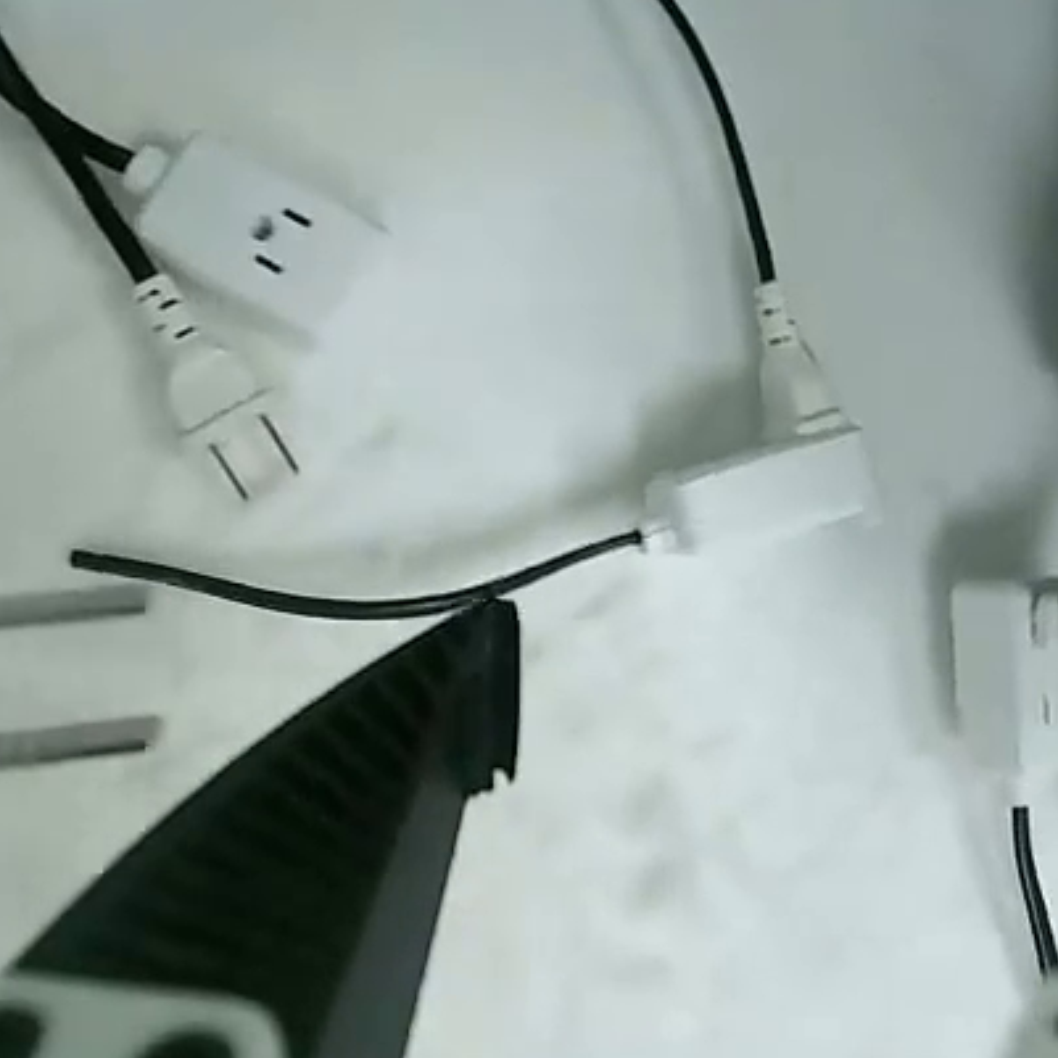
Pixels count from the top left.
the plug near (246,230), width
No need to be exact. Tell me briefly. It measures about 29 mm.
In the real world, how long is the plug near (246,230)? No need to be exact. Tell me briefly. About 52 mm.
